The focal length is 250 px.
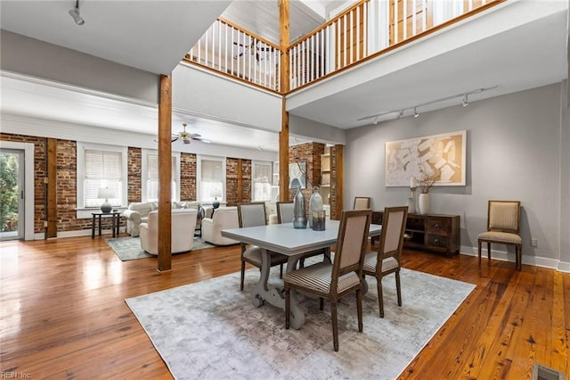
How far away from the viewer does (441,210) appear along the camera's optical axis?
4754 millimetres

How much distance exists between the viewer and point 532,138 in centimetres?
384

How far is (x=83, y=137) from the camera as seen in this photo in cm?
613

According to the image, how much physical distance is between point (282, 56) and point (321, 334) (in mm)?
4649

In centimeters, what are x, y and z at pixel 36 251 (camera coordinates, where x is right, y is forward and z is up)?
(-442, 453, -110)

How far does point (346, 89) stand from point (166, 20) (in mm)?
2512

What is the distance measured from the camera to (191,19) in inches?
91.6

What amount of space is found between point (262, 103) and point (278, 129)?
1.83 ft

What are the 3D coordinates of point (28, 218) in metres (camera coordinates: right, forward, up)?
(-5.56, 5.52, -0.61)

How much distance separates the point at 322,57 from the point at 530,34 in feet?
8.48

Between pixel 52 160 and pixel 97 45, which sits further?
pixel 52 160

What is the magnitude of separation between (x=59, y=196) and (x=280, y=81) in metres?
5.71

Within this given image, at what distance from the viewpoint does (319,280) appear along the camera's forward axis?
1.90m

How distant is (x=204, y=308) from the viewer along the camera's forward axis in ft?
7.96

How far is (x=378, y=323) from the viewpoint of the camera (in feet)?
7.11

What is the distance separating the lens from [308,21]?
5.96 metres

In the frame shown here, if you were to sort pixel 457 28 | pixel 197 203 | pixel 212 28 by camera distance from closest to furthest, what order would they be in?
pixel 457 28 < pixel 212 28 < pixel 197 203

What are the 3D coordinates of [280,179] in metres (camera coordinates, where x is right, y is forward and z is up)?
(-0.10, 4.98, 0.20)

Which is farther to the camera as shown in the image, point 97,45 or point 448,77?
point 448,77

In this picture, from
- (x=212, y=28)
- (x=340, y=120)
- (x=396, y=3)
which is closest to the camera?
(x=396, y=3)

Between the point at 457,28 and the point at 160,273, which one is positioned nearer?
the point at 457,28

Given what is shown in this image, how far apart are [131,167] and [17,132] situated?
86.8 inches

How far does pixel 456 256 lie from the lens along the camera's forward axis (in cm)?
435
